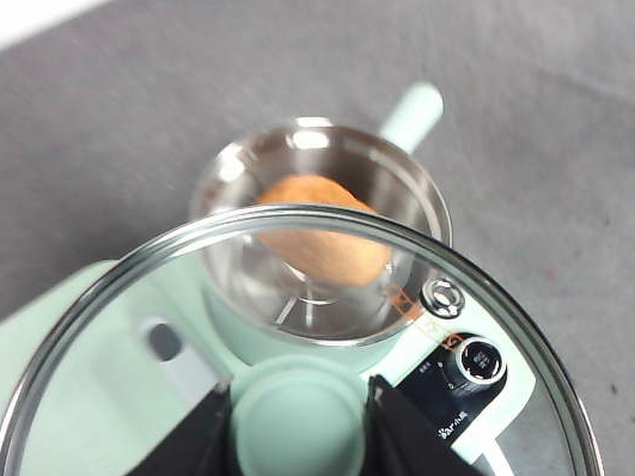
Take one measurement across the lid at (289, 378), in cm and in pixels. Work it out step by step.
Actual size: about 15.1 cm
Opposite edges: (20, 381), (564, 376)
Size in pixels = sqrt((564 - 20)^2 + (381 - 376)^2) = 544 px
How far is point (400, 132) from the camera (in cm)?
39.0
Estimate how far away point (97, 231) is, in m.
0.466
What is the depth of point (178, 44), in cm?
57.2
